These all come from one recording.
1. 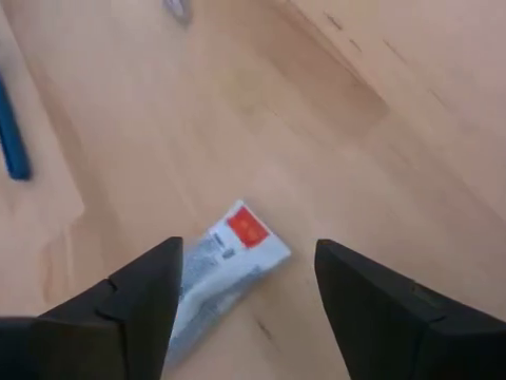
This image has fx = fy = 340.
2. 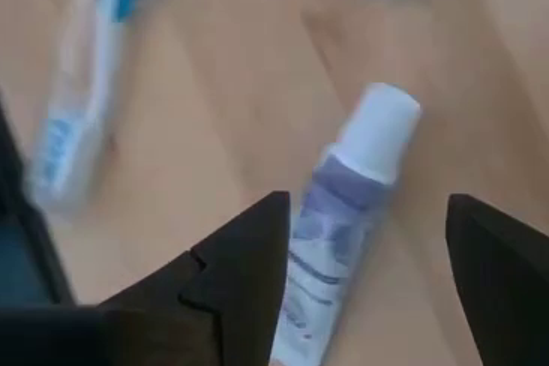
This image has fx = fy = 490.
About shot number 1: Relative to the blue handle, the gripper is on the right.
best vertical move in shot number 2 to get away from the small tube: up
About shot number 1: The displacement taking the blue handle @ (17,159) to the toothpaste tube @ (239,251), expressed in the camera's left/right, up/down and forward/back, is 13 cm right, 4 cm down and 7 cm back.
